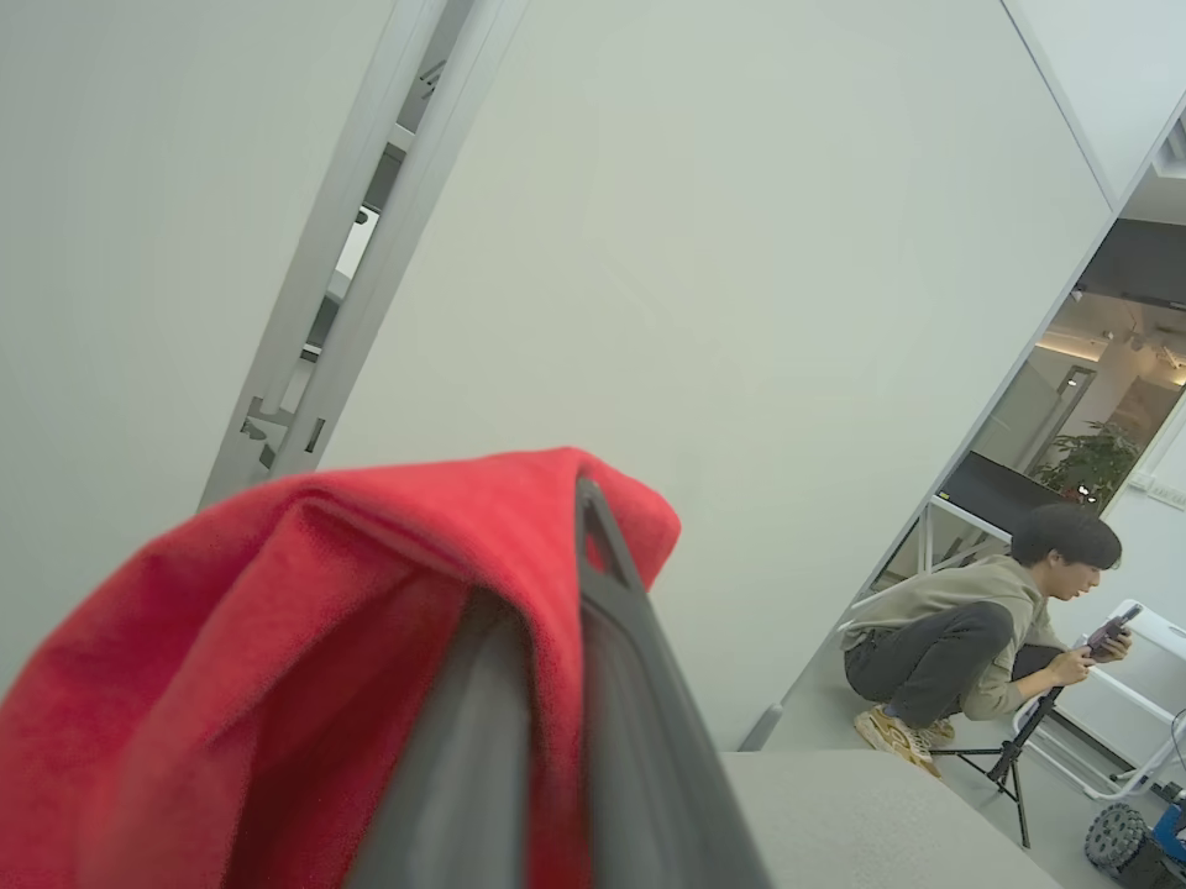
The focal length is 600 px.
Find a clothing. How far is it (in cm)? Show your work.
Location: (912, 664)
Edge pixels: (858, 692), (992, 655)
Size in pixels = √((992 - 858)² + (692 - 655)²) = 139 px
True size ≈ 37.5 cm
Depth = focal length · true size / size in pixels = 600 · 37.5 / 139 = 161.9 cm
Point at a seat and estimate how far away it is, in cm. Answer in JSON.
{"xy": [1137, 705], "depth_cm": 223.4}
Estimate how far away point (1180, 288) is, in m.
2.484
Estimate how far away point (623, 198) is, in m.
0.591
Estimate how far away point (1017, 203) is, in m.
0.829
